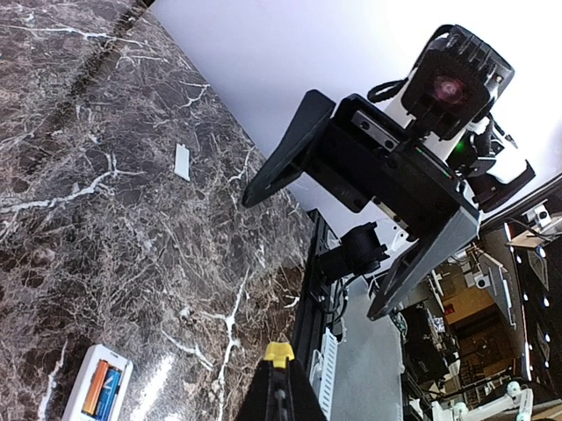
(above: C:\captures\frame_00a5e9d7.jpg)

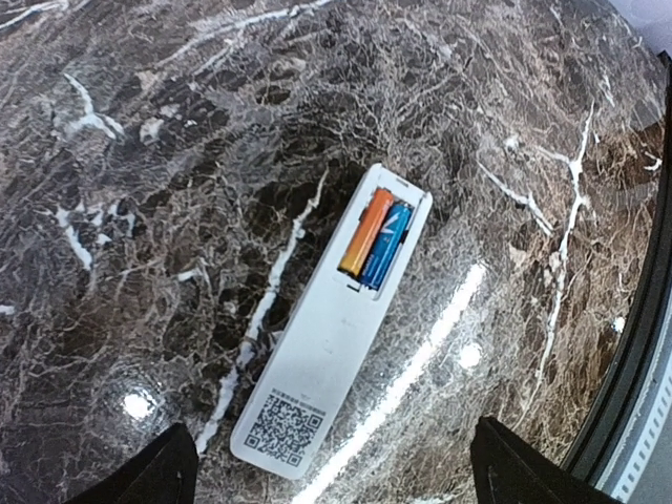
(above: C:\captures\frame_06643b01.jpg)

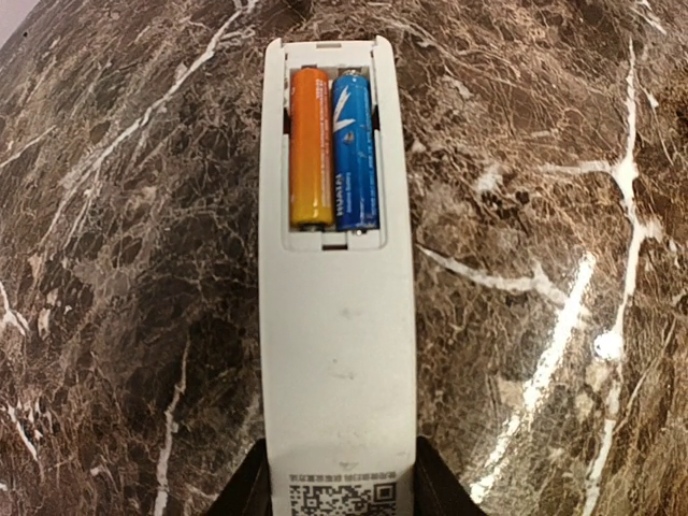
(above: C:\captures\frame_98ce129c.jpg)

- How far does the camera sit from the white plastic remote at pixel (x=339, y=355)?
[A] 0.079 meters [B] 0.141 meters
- A
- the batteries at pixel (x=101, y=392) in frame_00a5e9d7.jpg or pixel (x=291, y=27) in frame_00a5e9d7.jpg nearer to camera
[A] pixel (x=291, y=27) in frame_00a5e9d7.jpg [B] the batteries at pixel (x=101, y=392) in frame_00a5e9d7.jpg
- B
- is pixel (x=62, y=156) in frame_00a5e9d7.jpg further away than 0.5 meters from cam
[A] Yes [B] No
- B
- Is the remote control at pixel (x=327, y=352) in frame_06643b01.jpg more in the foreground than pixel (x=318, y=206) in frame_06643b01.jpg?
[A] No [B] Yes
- B
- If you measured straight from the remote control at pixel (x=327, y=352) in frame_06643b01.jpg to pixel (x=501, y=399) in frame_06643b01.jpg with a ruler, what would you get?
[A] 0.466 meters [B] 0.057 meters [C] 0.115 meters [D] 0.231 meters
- C
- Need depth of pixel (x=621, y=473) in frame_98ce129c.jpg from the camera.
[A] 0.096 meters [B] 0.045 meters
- A
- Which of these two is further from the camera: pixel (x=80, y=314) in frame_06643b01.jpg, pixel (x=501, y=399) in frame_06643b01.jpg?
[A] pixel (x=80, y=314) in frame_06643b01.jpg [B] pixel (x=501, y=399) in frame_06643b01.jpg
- B
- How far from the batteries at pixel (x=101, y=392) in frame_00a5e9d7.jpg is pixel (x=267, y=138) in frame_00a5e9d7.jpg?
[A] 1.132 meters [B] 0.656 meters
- B
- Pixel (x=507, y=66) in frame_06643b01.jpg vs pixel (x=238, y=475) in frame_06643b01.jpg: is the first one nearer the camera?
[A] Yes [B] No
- B
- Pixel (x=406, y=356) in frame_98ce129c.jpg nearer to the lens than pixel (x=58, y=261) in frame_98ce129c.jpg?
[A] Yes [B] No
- A
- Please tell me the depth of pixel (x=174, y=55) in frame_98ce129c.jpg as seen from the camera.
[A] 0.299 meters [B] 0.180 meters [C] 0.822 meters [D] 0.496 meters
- B
